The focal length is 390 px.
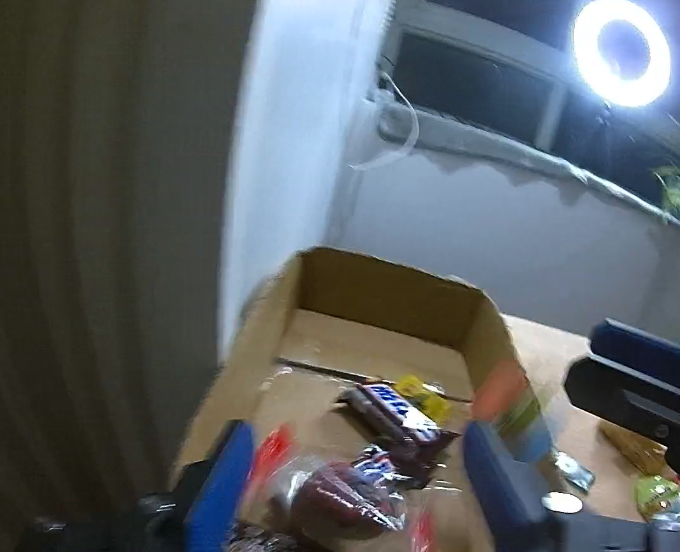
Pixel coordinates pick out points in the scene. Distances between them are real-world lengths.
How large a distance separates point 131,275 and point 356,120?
0.66 metres

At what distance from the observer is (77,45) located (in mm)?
121

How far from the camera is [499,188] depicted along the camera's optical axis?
2.500ft

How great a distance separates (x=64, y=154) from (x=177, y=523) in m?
0.17

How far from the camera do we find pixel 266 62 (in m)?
0.15

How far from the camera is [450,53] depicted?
1.31 meters

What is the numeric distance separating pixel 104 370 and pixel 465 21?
1.59 m

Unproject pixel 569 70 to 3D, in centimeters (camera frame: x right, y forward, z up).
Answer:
(90.4, 123.2, 87.4)

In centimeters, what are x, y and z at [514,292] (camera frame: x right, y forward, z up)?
(40.3, 84.1, -3.1)

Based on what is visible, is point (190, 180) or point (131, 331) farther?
point (131, 331)

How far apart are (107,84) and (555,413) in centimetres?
38.0

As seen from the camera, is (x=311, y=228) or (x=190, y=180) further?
(x=311, y=228)

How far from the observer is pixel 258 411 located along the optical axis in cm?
23.1

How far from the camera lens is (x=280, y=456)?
0.20 meters

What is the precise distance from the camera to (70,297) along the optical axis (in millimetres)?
179

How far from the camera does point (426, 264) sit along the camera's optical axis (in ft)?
2.76

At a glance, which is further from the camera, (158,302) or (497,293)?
(497,293)

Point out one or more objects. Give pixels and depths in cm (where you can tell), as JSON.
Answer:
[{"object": "shallow cardboard box", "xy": [366, 296], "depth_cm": 33.9}, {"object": "ring light", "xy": [621, 51]}, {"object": "yellow sweet", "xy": [423, 395], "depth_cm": 25.2}, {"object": "dark red-brown snack", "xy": [334, 493]}, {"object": "green sweet", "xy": [659, 493], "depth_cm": 18.5}]
